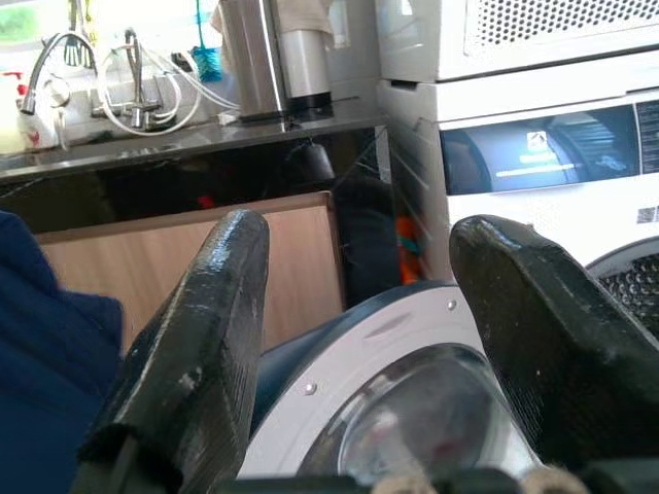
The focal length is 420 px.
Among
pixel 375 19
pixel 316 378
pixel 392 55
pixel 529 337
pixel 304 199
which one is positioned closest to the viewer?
pixel 529 337

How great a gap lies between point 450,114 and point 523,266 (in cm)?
44.6

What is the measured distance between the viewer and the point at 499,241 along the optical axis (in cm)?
7.8

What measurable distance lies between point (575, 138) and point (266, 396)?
42.0 centimetres

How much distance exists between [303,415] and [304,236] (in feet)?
0.992

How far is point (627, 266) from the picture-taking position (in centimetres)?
52.0

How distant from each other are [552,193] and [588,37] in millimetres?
165

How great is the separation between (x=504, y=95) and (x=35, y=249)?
0.447 m

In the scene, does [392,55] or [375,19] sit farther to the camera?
[375,19]

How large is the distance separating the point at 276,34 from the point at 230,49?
0.096m

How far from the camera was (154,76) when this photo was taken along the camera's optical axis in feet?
3.319

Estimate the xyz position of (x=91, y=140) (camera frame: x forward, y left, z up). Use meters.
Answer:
(1.041, 0.600, 0.245)

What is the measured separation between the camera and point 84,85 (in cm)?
100.2

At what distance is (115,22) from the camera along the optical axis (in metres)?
0.970

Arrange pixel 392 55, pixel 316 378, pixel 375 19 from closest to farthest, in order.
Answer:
pixel 316 378
pixel 392 55
pixel 375 19

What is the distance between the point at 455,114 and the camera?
47.7 centimetres

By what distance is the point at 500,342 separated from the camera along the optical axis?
0.079 m

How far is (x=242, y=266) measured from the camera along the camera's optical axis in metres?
0.072

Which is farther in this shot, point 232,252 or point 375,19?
point 375,19

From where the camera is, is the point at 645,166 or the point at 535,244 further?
the point at 645,166

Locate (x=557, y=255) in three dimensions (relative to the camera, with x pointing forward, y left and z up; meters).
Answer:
(0.070, -0.039, -0.003)

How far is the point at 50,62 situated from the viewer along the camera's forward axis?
38.78 inches

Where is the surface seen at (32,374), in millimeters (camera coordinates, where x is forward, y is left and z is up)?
(214, 154, -71)
